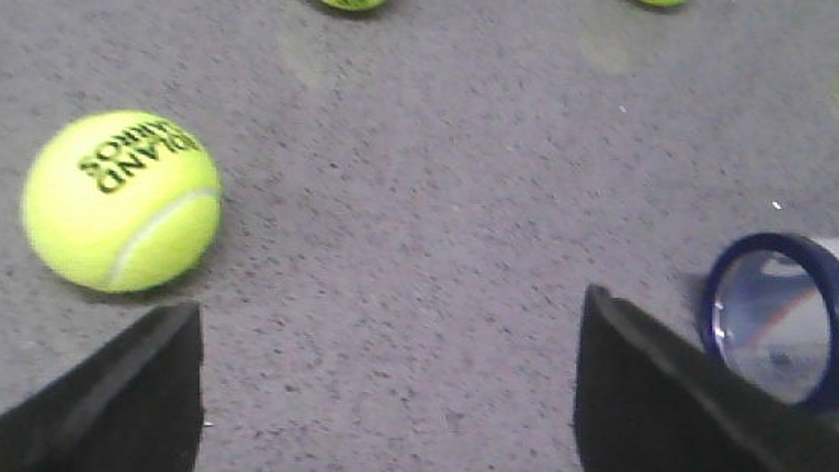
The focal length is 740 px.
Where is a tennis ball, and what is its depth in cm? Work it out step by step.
Pixel: (121, 194)
Opposite edges: (120, 111), (120, 291)
Size in pixels = 291 - 111 = 180 px
Actual size ~ 6.5 cm
Depth = focal length * actual size / size in pixels = 740 * 6.5 / 180 = 26.7 cm
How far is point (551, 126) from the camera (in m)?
0.421
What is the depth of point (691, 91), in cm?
47.4
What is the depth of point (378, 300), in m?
0.318
